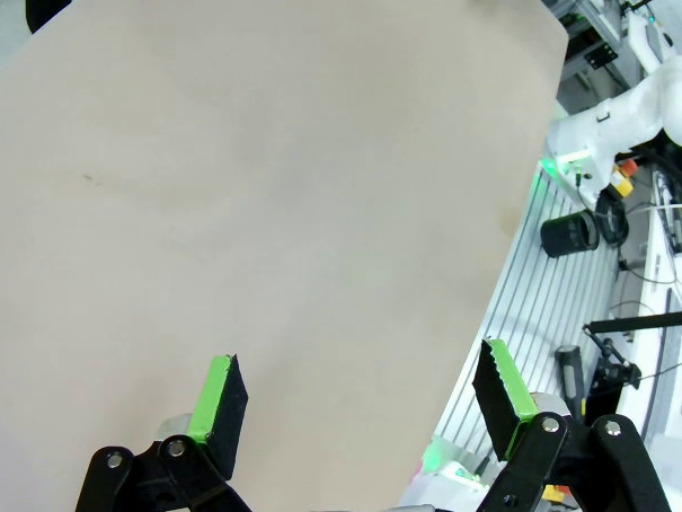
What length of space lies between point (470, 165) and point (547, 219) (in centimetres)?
39.5

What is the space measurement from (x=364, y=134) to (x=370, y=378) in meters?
0.261

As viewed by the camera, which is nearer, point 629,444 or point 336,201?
point 629,444

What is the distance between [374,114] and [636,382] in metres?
0.776

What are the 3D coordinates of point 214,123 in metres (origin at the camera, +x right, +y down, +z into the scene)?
(-0.123, -0.129, 0.371)

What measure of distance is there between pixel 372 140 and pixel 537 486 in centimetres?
41.7

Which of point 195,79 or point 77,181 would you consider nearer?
point 77,181

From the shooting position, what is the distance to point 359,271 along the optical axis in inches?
16.18

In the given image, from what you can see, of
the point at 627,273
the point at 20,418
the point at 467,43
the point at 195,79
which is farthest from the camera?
the point at 627,273

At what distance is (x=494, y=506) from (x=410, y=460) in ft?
1.244

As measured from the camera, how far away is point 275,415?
34.9 cm

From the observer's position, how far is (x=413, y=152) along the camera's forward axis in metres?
0.468

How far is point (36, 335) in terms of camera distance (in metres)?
0.271

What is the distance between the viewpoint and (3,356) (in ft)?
0.832

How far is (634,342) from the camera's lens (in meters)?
0.758

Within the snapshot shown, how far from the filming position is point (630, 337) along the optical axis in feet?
2.620

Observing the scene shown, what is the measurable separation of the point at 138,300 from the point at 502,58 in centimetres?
64.1

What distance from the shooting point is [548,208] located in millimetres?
803

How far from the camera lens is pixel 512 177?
54.4cm

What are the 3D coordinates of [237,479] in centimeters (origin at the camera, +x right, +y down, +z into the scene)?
(-9.3, 20.1, 32.2)

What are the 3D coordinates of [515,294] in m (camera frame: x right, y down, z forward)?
(0.323, 0.072, 0.709)

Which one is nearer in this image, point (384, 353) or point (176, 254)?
point (176, 254)

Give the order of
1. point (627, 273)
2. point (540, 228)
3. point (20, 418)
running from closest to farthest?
1. point (20, 418)
2. point (540, 228)
3. point (627, 273)
